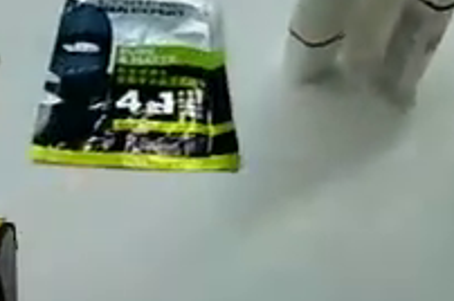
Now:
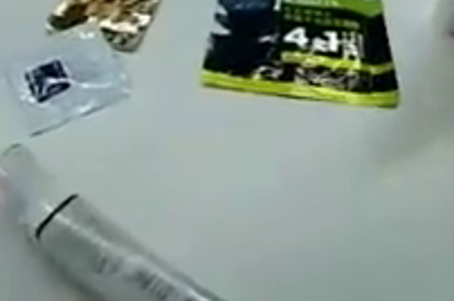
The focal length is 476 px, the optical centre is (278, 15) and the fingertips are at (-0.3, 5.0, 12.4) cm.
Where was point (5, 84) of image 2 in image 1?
out of view
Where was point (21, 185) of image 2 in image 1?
out of view
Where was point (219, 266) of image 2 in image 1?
out of view
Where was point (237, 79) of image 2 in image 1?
[66, 153]
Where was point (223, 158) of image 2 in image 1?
[55, 238]
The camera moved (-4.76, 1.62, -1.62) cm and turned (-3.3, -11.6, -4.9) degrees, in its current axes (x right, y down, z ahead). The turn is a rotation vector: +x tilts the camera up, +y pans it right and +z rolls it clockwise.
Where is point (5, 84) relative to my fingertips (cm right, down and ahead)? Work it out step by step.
Same point in image 1: out of view, so can't triangulate
Depth ≈ 24.2 cm
Right of the camera ≈ -15.9 cm
Down from the camera ≈ 4.0 cm
Offset = (right, down, depth) - fingertips = (-15.9, 4.0, 24.2) - (-0.3, 5.0, 12.4) = (-15.6, -1.0, 11.8) cm
Would the fingertips close on that exact spot? no
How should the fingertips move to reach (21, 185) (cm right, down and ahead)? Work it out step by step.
Same point in image 1: out of view, so can't triangulate
Depth ≈ 17.4 cm
Right of the camera ≈ -11.1 cm
Down from the camera ≈ 7.3 cm
Offset = (right, down, depth) - fingertips = (-11.1, 7.3, 17.4) - (-0.3, 5.0, 12.4) = (-10.8, 2.3, 5.0) cm
Would the fingertips close on that exact spot? no
